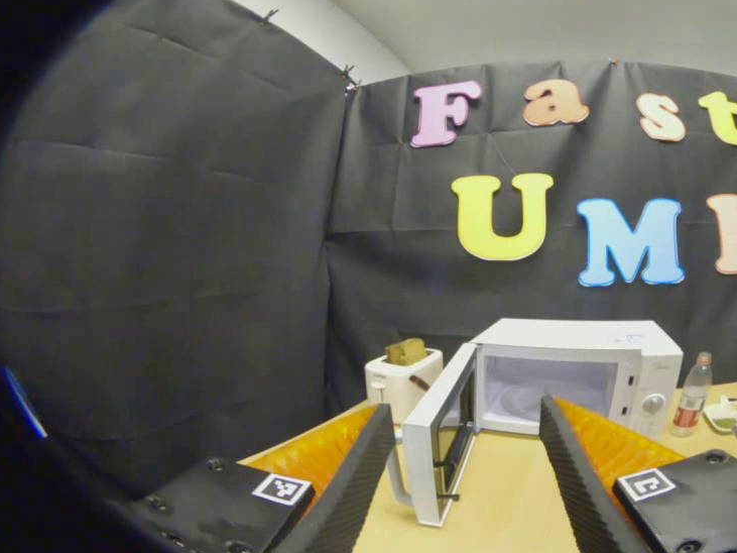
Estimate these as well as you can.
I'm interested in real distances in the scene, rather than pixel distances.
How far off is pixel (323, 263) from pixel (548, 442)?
I'd say 1.2 m.
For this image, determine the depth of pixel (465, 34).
Its depth is about 1.9 m.
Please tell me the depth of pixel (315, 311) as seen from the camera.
Its depth is about 1.2 m.
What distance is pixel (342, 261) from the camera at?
Around 1.3 m.
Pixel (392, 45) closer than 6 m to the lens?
Yep.
